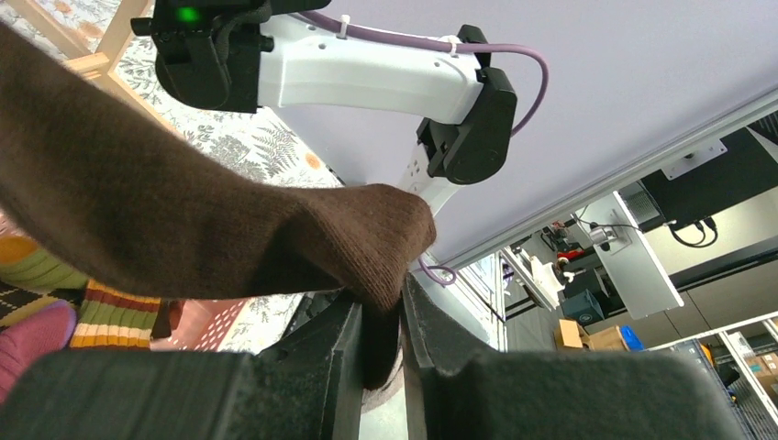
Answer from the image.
- If I draw an arrow from the brown sock at <158, 222> to the gripper, does it point right or left?
- Right
- As the wrist camera sees it, which direction, right or left, brings the gripper toward contact with the red sock at <36, 336>?
- Left
- Should I advise someone starting from the red sock at <36, 336> to search to the left in the image for the white clip at <344, 25>?
- No
- If the red sock at <36, 336> and the brown sock at <158, 222> swapped places, would the red sock at <36, 336> look bigger to the camera afterward?
- Yes
- After rotating the image 180 degrees, does the brown sock at <158, 222> appear to the left of the white clip at <344, 25>?
- No
